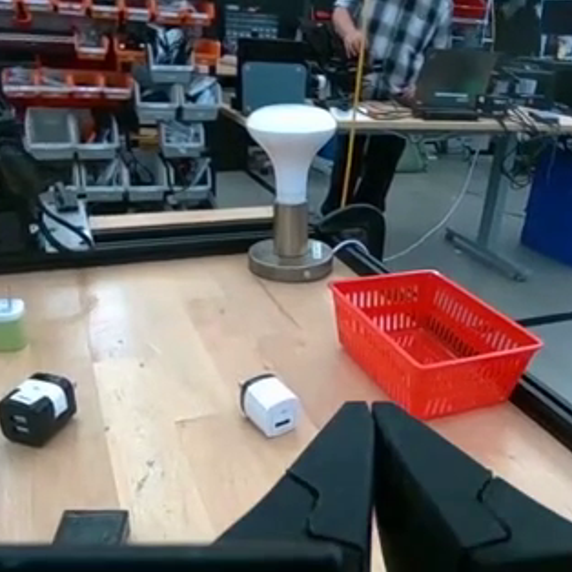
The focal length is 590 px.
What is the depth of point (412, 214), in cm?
365.0
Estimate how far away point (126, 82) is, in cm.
203.6
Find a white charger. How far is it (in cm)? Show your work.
Location: (268, 403)
Edge pixels: (246, 381), (292, 427)
Span in the image = sqrt((292 - 246)**2 + (427 - 381)**2) = 65 px
Actual span ~ 4.6 cm
Depth = focal length * actual span / span in the image = 590 * 4.6 / 65 = 41.8 cm
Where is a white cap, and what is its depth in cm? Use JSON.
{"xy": [2, 310], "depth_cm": 47.8}
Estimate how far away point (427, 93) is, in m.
2.546
